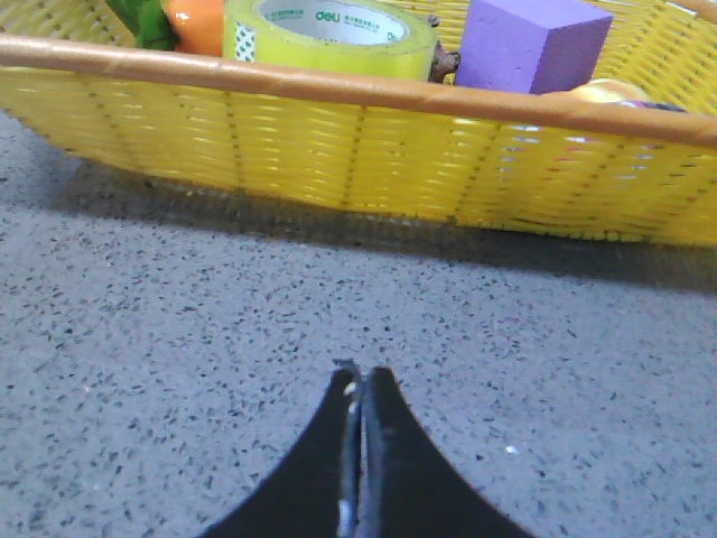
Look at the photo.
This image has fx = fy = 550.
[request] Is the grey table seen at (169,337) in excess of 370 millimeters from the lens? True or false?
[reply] False
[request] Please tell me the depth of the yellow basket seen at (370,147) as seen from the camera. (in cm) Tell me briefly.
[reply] In camera coordinates, the yellow basket seen at (370,147) has a depth of 19.5 centimeters.
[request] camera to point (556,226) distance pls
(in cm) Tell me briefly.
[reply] The range from the camera to point (556,226) is 23.5 centimeters.
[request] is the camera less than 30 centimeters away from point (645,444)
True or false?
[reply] True
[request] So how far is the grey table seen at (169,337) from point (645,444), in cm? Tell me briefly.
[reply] The estimated distance from point (645,444) to the grey table seen at (169,337) is 15.4 centimeters.
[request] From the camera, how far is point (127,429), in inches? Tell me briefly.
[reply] Point (127,429) has a depth from the camera of 6.0 inches.
